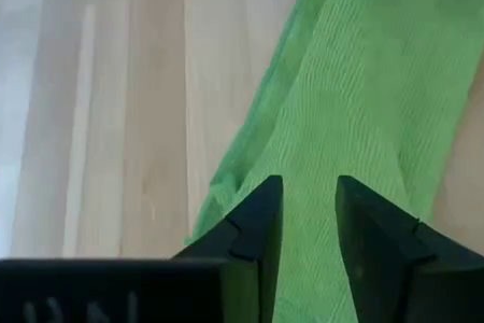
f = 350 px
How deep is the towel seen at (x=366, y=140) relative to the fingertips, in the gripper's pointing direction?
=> approx. 6.6 centimeters
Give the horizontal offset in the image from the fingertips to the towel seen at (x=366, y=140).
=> right: 3.2 centimeters
